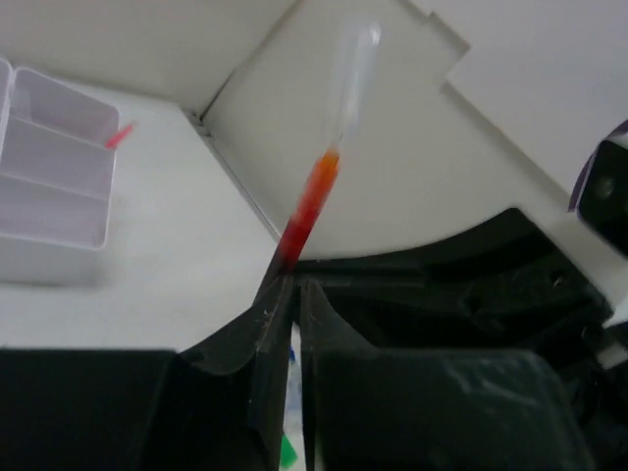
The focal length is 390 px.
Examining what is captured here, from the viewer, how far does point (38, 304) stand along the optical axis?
0.364 metres

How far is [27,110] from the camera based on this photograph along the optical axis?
1.134 feet

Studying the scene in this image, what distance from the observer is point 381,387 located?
3.2 centimetres

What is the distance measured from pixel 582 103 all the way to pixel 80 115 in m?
0.664

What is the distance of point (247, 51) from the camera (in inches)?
30.66

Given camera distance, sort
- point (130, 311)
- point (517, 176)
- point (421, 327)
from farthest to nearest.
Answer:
point (517, 176) → point (130, 311) → point (421, 327)

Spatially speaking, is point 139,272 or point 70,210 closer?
point 70,210

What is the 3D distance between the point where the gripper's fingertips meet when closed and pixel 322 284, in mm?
15

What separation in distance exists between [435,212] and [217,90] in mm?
527

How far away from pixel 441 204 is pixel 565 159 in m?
0.201

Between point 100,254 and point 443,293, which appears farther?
point 100,254

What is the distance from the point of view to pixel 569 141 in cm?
57.8

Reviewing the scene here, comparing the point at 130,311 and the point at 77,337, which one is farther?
the point at 130,311

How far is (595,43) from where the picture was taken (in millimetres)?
544

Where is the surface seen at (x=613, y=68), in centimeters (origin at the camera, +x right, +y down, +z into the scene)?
(43.2, -24.6, 54.0)

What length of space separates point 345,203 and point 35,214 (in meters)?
0.534

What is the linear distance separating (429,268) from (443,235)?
0.573 meters

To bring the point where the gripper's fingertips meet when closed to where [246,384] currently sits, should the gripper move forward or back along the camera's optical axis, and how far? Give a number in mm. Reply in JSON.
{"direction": "back", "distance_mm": 96}

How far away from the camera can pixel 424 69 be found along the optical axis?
0.664m

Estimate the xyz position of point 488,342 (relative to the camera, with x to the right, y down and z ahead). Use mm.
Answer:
(69, 39, 148)

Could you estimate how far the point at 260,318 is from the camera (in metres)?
0.099

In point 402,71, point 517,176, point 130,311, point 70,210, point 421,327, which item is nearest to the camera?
point 421,327

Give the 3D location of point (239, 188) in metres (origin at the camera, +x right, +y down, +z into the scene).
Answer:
(-0.142, -0.106, 0.776)

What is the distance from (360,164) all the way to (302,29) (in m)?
0.284

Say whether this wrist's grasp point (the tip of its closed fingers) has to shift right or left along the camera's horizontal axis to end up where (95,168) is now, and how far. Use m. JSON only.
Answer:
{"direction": "left", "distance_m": 0.207}

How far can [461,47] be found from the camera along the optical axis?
2.070 ft

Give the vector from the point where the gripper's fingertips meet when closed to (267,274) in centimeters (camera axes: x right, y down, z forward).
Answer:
(-1.2, -0.3, 0.9)
